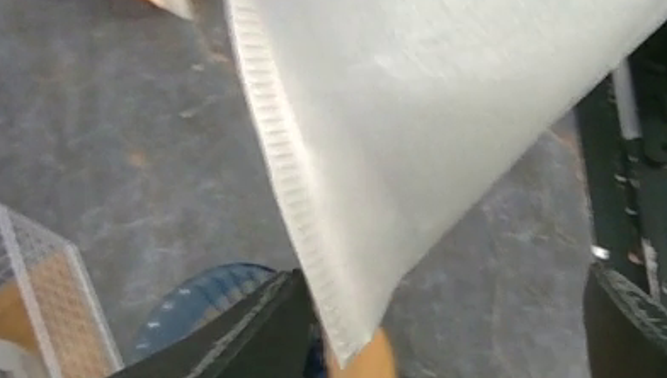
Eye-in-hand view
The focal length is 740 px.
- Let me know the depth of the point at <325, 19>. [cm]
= 9.9
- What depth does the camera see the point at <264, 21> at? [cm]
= 10.6
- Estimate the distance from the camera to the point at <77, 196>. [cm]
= 66.5
